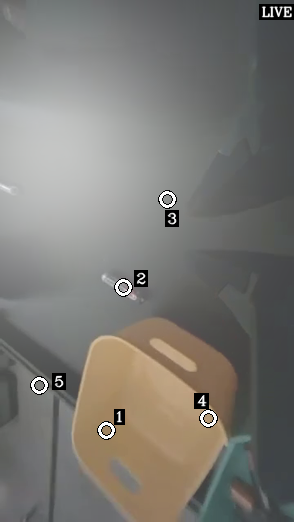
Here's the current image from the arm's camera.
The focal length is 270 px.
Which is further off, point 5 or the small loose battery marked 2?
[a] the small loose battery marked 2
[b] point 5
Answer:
[b] point 5
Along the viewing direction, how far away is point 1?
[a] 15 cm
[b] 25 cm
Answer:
[b] 25 cm
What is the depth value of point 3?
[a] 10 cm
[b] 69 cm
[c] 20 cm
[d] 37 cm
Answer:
[c] 20 cm
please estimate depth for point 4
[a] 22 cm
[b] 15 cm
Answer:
[a] 22 cm
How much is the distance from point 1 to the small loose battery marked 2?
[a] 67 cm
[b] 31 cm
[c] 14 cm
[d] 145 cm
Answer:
[c] 14 cm
